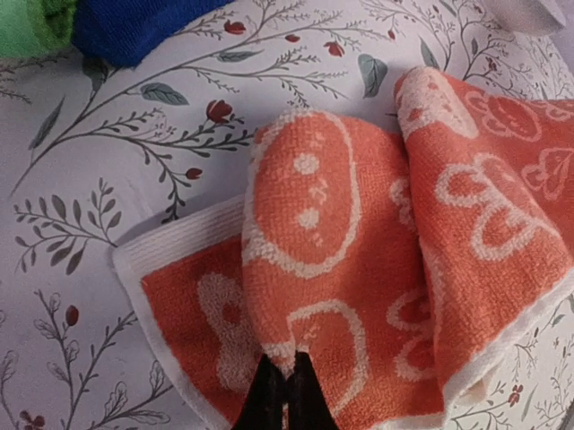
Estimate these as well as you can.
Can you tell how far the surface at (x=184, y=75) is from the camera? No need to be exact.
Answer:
about 12 centimeters
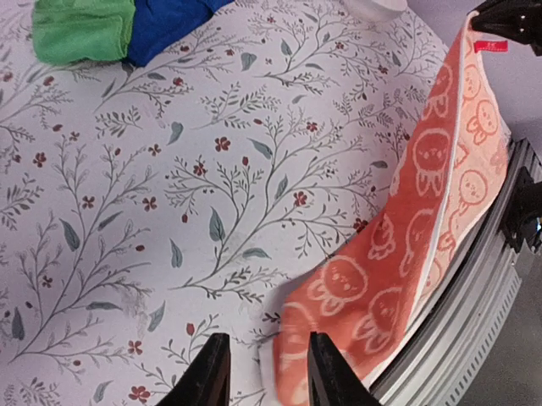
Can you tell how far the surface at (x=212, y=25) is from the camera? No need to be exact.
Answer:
about 33 centimeters
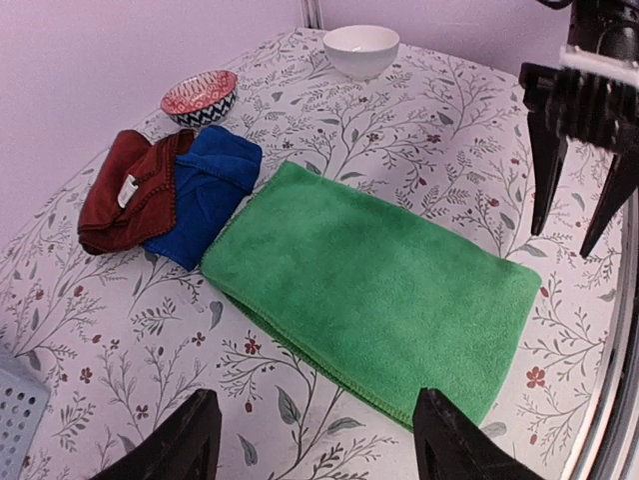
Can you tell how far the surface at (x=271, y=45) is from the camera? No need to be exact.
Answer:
about 63 centimeters
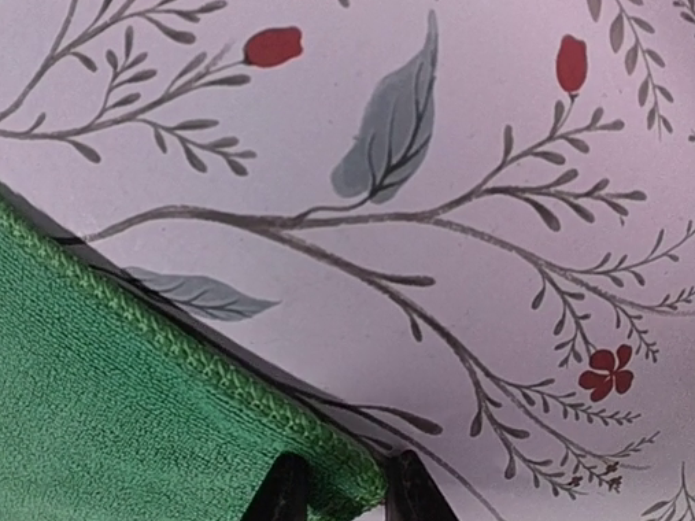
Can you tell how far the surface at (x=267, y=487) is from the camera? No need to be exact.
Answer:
about 8 centimeters
